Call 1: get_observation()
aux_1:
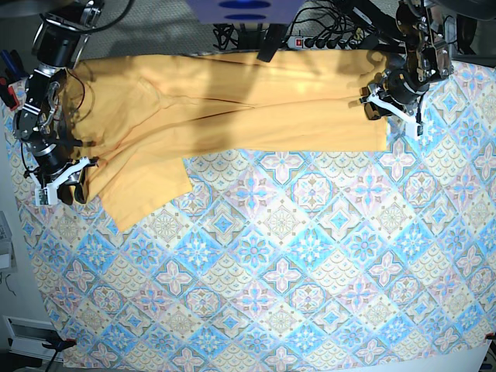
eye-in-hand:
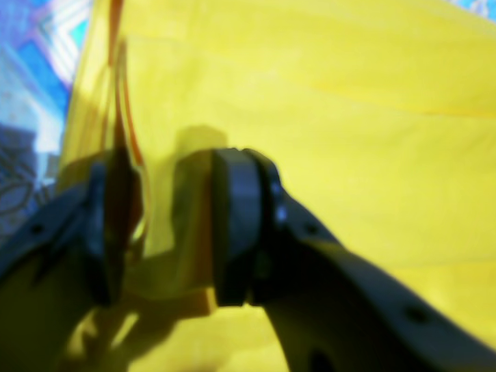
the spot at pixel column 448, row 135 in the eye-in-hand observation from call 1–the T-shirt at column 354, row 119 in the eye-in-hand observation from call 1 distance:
4 centimeters
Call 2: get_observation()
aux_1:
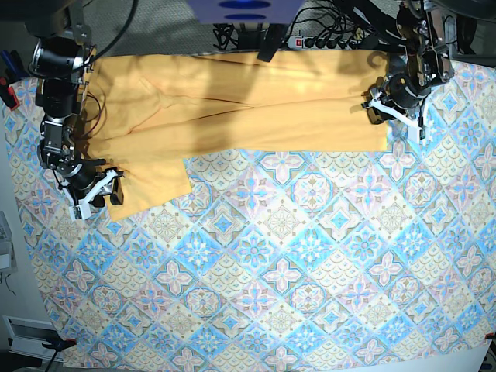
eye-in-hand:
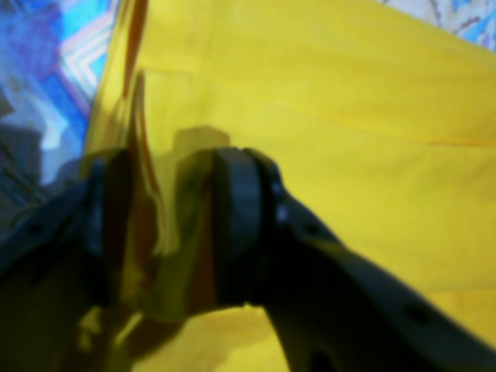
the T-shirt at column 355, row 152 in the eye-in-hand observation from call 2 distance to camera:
14 centimeters
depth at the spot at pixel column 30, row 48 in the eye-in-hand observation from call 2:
10 centimeters
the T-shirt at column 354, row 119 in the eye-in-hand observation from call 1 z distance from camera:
14 centimeters
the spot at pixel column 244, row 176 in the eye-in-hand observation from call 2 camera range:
9 centimeters
